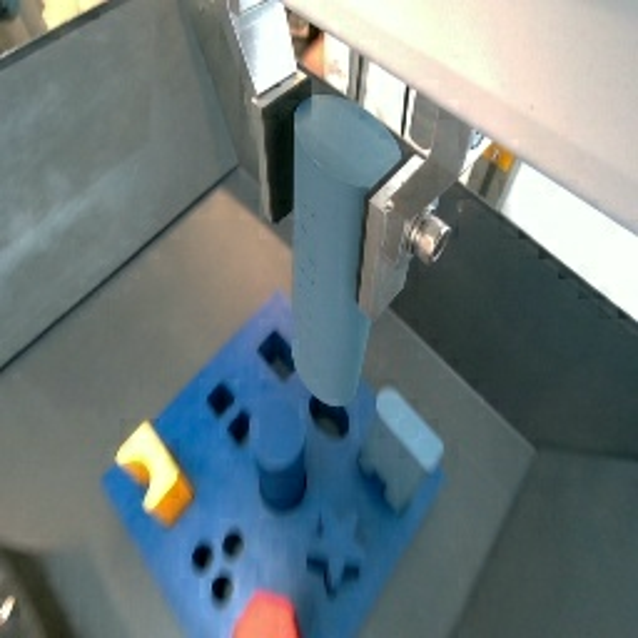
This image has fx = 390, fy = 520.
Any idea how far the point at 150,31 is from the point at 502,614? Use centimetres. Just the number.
64.6

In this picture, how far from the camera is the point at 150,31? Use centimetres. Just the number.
51.9

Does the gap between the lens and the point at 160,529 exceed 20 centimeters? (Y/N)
Y

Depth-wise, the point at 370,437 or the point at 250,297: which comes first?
point at 370,437

